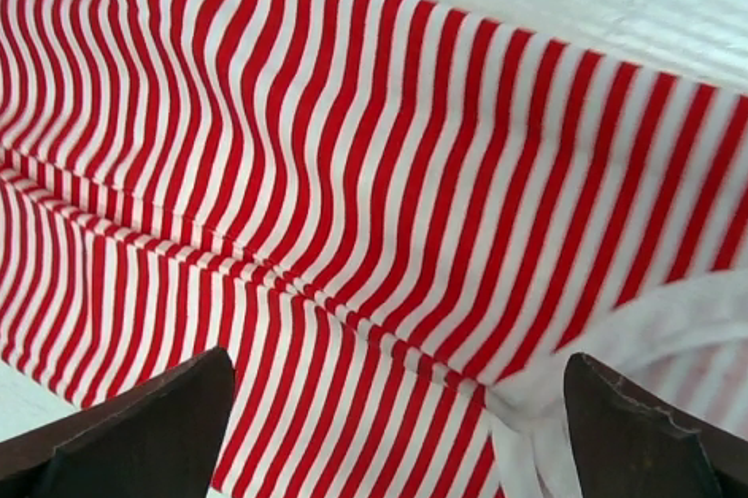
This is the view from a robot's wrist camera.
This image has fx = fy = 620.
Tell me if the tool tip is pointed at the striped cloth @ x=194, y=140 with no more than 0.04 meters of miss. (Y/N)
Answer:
N
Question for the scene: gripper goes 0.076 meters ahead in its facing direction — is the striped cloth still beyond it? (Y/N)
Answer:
Y
